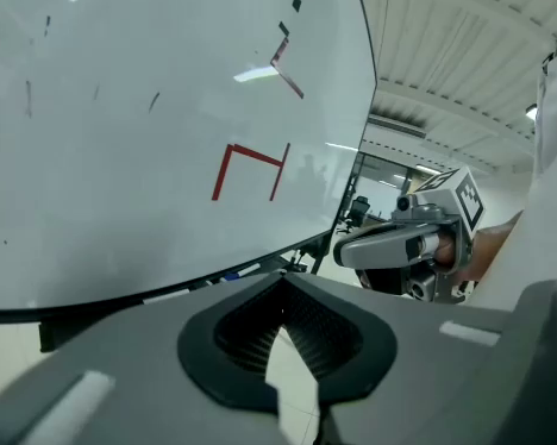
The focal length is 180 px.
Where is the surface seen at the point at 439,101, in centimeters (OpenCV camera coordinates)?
(254.1, -175.5, 179.3)

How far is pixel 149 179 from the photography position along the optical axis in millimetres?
159

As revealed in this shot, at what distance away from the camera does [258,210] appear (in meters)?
0.341

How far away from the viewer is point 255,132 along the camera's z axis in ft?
0.813

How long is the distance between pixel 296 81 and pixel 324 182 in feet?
1.200

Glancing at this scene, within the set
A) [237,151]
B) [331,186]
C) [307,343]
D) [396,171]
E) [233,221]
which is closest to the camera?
[307,343]

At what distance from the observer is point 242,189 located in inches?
11.06

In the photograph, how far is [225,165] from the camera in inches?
9.17

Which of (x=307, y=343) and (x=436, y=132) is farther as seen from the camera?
(x=436, y=132)

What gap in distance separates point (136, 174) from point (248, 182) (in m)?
0.167

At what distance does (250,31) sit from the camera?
15.0 centimetres

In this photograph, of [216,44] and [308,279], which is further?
[216,44]

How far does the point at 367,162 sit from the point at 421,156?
5.402 ft

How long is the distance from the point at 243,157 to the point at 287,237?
0.298 m

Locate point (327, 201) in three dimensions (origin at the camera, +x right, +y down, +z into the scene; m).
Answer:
(0.200, -0.081, 0.709)

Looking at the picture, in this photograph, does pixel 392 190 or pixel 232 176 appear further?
pixel 392 190

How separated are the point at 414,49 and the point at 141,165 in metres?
2.790

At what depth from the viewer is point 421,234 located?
5.66 inches

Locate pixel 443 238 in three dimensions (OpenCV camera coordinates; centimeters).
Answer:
(16.6, 2.4, 14.6)

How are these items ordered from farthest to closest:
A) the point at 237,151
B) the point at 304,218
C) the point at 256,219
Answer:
the point at 304,218
the point at 256,219
the point at 237,151

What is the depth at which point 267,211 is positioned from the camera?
0.366 m

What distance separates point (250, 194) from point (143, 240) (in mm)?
176

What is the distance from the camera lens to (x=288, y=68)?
232 mm
